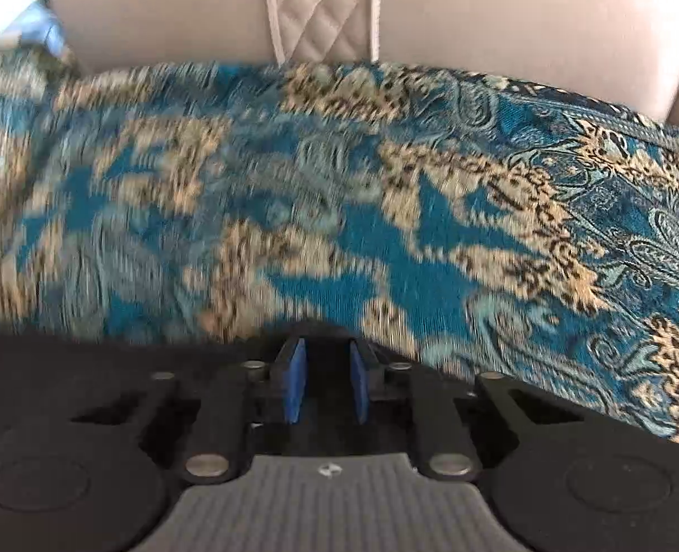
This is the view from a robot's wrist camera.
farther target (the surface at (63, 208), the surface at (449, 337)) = The surface at (63, 208).
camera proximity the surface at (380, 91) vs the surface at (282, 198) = The surface at (282, 198).
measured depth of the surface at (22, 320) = 199 millimetres.
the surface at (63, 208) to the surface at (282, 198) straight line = 167 millimetres.
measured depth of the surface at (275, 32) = 294 millimetres.
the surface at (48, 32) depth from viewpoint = 312 millimetres.
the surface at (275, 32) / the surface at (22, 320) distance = 282 millimetres.
